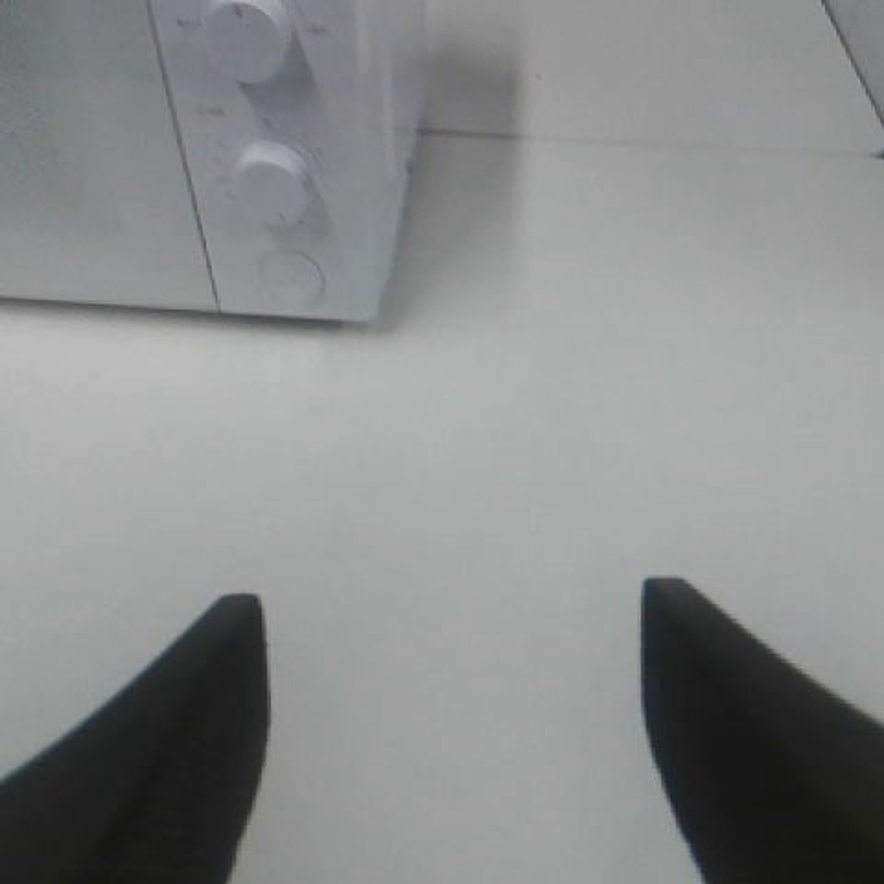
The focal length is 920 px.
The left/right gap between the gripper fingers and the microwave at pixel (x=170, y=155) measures 12.7 cm left.
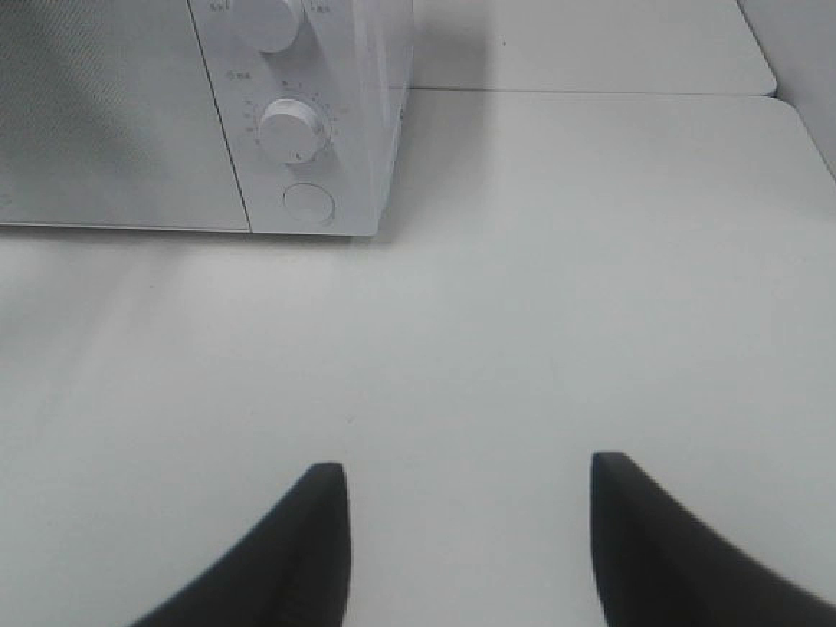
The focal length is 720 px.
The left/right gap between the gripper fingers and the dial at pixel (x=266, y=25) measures 9.9 cm left.
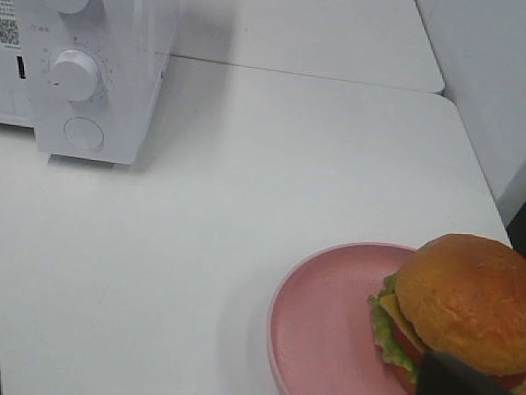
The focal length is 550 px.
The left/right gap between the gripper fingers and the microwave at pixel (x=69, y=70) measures 10.7 cm left.
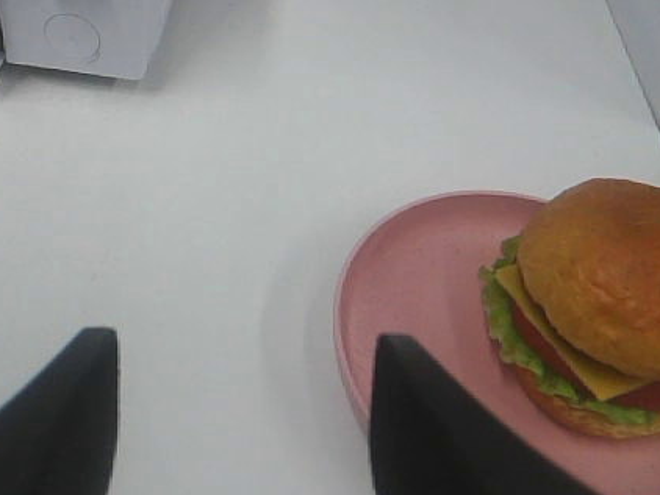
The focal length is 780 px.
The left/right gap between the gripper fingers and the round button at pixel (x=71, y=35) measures 10.8 cm left.
